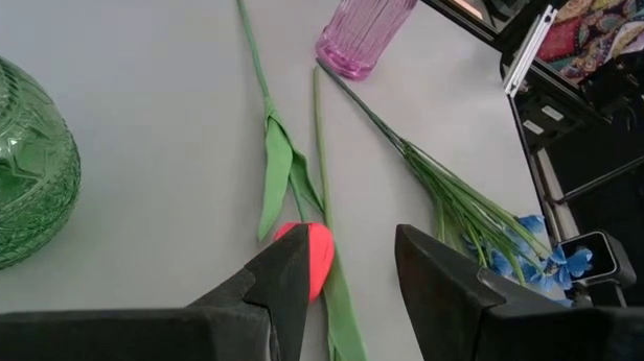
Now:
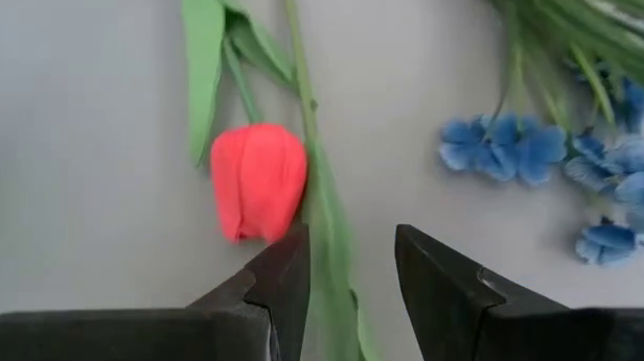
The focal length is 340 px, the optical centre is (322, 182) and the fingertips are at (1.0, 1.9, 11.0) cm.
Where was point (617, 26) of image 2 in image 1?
[490, 223]
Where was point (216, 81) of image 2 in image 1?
[283, 192]
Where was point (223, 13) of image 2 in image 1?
[292, 154]
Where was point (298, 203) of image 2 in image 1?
[325, 280]
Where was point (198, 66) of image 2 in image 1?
[275, 179]
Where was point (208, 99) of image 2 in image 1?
[279, 199]
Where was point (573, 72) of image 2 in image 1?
[468, 243]
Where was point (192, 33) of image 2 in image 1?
[275, 160]
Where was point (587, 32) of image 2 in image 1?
[476, 223]
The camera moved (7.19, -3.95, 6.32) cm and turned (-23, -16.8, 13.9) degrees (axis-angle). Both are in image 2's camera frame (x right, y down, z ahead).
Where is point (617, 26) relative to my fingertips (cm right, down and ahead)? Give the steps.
Same point in image 1: (490, 223)
Lens distortion: small
Without the rotation = (490, 223) rotated by (23, 16.8, -13.9) degrees = (646, 6)
Disparity in x = 646 − 617 = 29 px
Pixels from centre = 646 − 322 = 324 px
Depth = (focal length × move right − pixels from centre × move ahead) ÷ disparity = (340 × 7.19 − 324 × 6.32) ÷ 29 = (2444.6 − 2047.68) ÷ 29 = 396.92 ÷ 29 = 13.7 cm
Right of the camera ≈ 12.1 cm
Down from the camera ≈ -6.3 cm
Offset = (right, down, depth) − fingertips = (12.1, -6.3, 13.7) − (1.0, 1.9, 11.0) = (11.1, -8.2, 2.7) cm
Between the fingers? no
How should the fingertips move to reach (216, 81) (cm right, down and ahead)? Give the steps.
Same point in image 1: (283, 192)
Lens distortion: small
Without the rotation = (283, 192) rotated by (23, 16.8, -13.9) degrees = (371, 46)
Disparity in x = 371 − 216 = 155 px
Pixels from centre = 371 − 322 = 49 px
Depth = (focal length × move right − pixels from centre × move ahead) ÷ disparity = (340 × 7.19 − 49 × 6.32) ÷ 155 = (2444.6 − 309.68) ÷ 155 = 2134.92 ÷ 155 = 13.8 cm
Right of the camera = (x − centre x) × depth ÷ focal length = (216 − 322) × 13.8 ÷ 340 = -4.3 cm
Down from the camera = (y − centre y) × depth ÷ focal length = (81 − 182) × 13.8 ÷ 340 = -4.1 cm
Offset = (right, down, depth) − fingertips = (-4.3, -4.1, 13.8) − (1.0, 1.9, 11.0) = (-5.3, -6.0, 2.8) cm
Between the fingers? no
